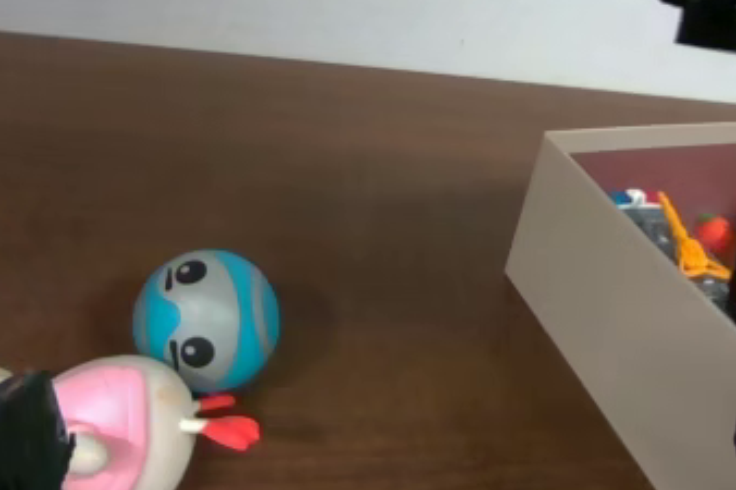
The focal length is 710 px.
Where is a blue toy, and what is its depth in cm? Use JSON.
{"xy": [205, 319], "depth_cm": 27.0}
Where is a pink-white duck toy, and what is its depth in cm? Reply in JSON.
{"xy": [129, 406], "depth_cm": 23.4}
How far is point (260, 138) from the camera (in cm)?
49.6
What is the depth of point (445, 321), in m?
0.36
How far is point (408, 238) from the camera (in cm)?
42.1
